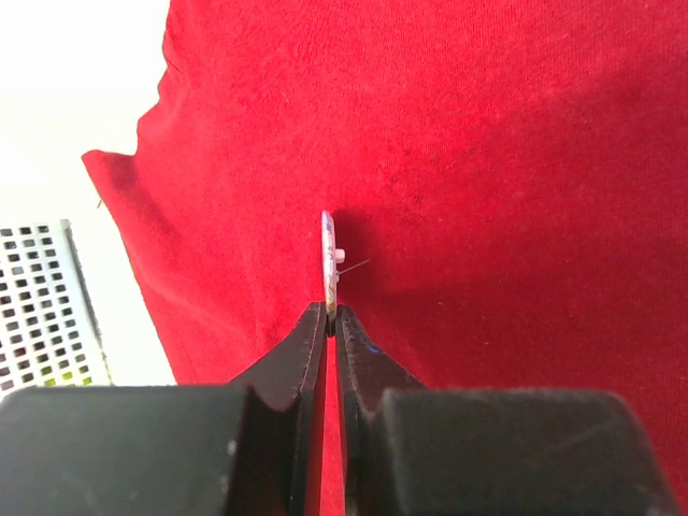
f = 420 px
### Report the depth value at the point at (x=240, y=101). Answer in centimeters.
17.8cm.

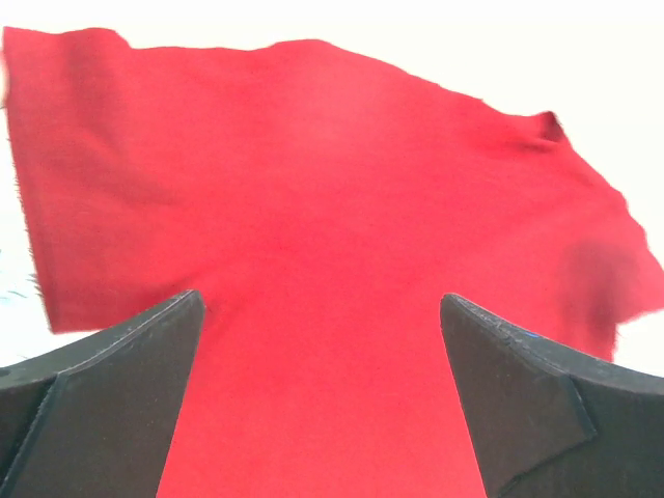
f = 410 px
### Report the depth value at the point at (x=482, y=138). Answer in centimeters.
40.0cm.

